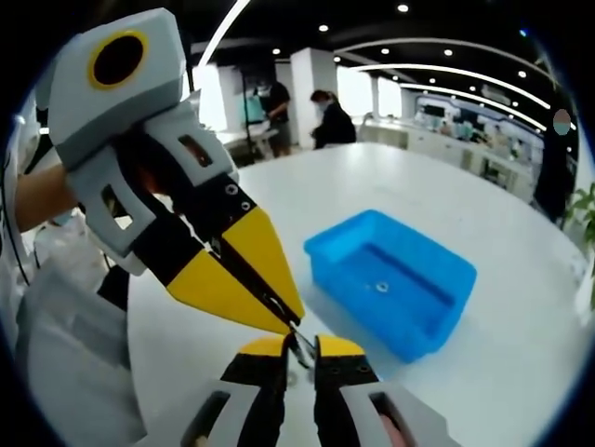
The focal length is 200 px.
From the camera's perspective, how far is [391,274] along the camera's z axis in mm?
234

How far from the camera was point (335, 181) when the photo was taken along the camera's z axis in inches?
20.08

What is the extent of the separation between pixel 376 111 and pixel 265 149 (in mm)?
3786

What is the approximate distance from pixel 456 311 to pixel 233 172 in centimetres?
20.1

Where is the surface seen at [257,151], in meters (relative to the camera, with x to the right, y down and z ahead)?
(-0.496, -0.997, 2.085)

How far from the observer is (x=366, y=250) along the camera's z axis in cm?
27.4

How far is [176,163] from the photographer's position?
0.070m

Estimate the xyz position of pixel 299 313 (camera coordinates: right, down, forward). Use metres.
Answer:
(0.000, 0.032, 0.079)

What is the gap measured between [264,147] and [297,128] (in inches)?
72.19

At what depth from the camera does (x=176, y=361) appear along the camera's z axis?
152mm

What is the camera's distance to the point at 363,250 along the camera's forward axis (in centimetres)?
27.4

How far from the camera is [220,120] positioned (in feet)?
10.250

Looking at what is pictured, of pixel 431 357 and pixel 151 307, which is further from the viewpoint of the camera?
pixel 151 307

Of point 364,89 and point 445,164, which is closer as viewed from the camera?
point 445,164

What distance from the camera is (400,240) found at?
0.236 m

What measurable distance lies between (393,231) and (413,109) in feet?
19.058

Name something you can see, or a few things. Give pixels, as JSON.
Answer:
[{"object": "tweezers", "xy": [293, 332]}]

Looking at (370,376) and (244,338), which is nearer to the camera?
(370,376)
